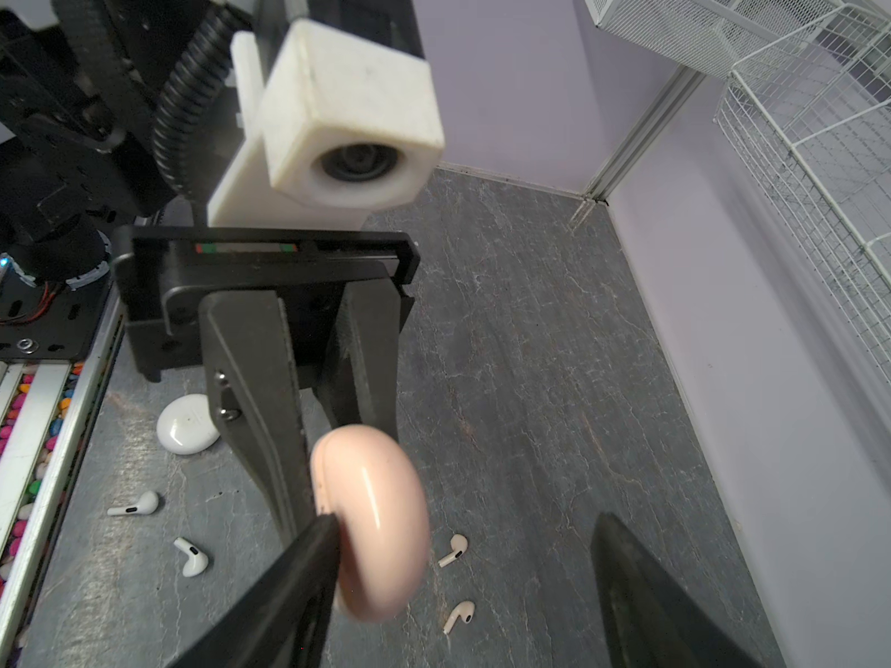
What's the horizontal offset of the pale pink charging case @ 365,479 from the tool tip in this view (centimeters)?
left: 2.5 cm
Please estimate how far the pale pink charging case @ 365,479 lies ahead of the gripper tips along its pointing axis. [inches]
0.3 in
